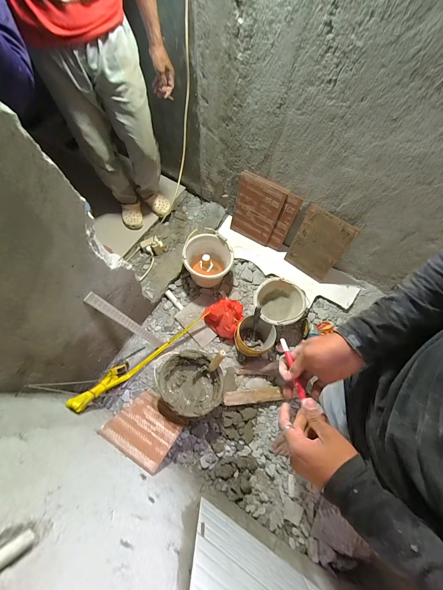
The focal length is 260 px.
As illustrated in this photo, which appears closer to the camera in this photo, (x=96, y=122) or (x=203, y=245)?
(x=96, y=122)

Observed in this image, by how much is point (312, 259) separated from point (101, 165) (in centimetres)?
111.1

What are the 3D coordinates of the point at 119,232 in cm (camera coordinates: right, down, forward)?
(-56.2, -34.2, 140.8)

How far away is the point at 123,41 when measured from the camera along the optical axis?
807 millimetres

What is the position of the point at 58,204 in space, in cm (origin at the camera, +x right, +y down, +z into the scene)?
(-37.0, -20.5, 58.1)

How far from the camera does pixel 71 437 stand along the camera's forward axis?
76.6 cm

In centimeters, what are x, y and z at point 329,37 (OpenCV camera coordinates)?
(28.8, -69.1, 68.6)

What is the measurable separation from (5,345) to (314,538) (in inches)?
52.68

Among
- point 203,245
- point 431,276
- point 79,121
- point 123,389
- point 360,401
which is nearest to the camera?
point 431,276

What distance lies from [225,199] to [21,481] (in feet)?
4.502

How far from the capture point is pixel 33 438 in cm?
64.5

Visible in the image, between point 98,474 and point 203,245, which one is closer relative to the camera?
point 98,474

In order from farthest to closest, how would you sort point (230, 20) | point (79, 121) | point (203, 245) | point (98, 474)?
point (203, 245) → point (79, 121) → point (230, 20) → point (98, 474)

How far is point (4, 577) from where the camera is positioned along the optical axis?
34.0 cm

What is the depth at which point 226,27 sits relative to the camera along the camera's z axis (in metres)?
0.782

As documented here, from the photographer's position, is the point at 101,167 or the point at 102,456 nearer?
the point at 102,456

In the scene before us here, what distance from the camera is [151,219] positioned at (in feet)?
4.811

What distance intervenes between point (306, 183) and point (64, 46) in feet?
3.035

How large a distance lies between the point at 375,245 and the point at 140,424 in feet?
4.164

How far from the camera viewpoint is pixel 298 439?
36.2cm

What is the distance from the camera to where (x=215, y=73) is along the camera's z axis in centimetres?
90.6

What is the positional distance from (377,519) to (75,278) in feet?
2.730

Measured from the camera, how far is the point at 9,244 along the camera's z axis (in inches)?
21.30
